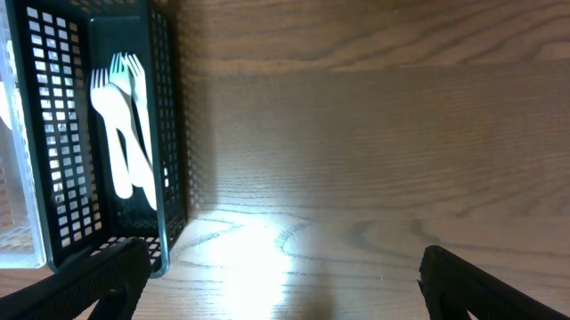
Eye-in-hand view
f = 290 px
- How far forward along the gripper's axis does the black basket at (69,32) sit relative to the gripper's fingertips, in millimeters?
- 266mm
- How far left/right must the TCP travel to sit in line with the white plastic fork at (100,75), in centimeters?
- Left by 21.5cm
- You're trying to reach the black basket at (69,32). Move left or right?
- Left
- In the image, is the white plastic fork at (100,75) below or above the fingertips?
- Above
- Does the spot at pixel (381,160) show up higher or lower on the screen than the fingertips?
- Higher
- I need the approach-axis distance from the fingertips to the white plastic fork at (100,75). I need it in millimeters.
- 272mm
